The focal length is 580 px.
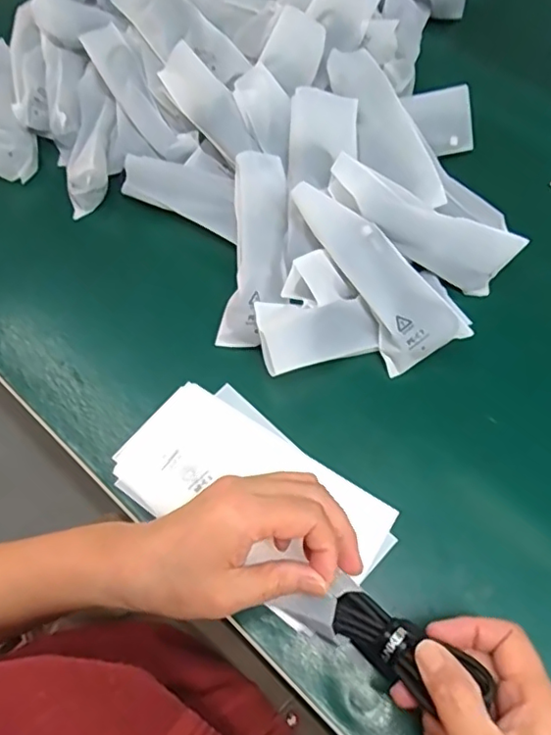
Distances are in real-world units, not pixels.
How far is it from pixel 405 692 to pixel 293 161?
370 mm

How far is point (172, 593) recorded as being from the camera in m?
0.295

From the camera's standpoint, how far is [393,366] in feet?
1.387

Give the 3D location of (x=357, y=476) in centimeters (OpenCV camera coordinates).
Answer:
(5.7, 7.6, 40.1)

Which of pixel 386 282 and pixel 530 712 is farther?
pixel 386 282

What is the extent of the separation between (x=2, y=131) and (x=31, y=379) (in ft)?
0.728

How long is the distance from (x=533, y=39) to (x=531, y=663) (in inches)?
22.39

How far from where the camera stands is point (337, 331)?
0.415 m

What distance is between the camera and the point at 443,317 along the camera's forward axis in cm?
40.5

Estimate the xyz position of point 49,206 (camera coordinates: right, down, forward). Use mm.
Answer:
(-203, -145, 519)

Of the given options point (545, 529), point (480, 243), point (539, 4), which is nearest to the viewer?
point (545, 529)

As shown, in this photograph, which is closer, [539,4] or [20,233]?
[20,233]

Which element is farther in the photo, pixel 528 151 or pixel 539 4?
pixel 539 4

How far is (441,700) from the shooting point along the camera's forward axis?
26.9 centimetres

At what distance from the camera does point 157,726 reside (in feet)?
0.725

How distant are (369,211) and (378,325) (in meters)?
0.084

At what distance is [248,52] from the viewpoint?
490 mm

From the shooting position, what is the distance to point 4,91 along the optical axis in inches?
20.03

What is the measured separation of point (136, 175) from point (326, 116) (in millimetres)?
162

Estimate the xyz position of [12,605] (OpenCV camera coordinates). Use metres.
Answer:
(-0.139, 0.125, 0.304)

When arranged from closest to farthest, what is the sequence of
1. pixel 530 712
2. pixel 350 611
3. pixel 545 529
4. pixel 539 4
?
pixel 530 712
pixel 350 611
pixel 545 529
pixel 539 4

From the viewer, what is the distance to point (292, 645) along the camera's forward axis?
354 millimetres

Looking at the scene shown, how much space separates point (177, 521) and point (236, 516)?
3.5 cm
